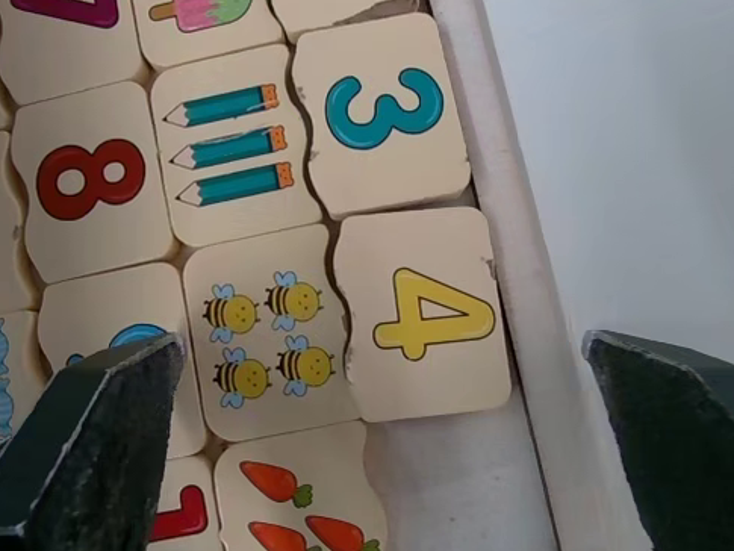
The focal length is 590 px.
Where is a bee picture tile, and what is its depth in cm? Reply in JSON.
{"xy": [261, 298], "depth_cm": 10.6}
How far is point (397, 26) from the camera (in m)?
0.108
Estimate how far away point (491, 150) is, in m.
0.106
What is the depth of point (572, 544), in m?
0.100
